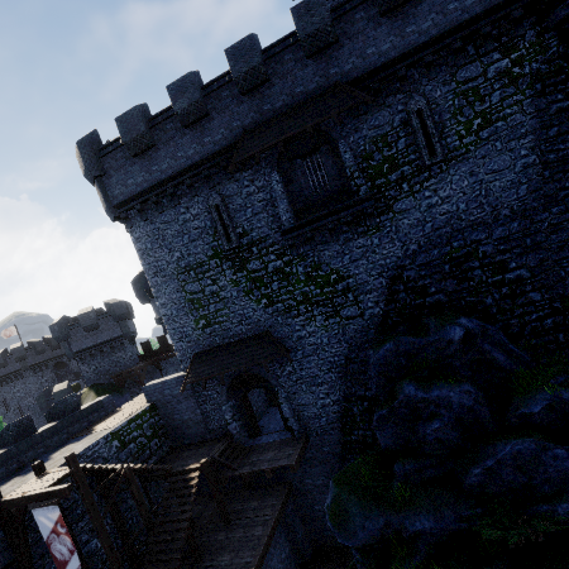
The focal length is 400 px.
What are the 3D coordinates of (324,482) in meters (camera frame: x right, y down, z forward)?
(1.97, 10.03, 19.57)

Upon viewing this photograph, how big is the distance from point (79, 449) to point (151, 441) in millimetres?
4300

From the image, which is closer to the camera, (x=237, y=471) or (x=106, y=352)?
(x=237, y=471)

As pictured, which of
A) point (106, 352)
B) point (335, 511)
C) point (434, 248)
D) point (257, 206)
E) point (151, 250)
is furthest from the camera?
point (106, 352)

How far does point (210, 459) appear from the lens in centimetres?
1791

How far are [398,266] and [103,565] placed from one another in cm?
1755

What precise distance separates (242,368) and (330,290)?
5951mm

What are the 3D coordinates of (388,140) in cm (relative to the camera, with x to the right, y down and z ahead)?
(415, -571, 1768)

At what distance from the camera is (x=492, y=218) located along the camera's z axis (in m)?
17.0

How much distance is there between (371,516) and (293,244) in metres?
11.5

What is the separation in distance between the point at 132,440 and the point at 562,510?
56.7ft

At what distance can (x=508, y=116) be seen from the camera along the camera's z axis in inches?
655

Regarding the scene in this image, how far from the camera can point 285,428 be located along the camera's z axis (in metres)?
20.8

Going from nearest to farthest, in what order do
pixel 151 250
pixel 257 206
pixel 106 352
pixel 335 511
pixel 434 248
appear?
pixel 335 511 < pixel 434 248 < pixel 257 206 < pixel 151 250 < pixel 106 352

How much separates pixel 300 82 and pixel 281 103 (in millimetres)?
1051

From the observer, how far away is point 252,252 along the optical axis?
768 inches

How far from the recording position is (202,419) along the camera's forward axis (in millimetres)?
20917

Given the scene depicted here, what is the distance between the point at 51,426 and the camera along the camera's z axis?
61.6ft

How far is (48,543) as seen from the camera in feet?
35.8

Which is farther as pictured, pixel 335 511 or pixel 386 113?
pixel 386 113

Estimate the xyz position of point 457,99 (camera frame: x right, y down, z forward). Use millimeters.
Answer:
(6503, -6939, 16988)

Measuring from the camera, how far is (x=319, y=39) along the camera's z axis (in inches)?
679

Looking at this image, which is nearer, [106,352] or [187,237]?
[187,237]
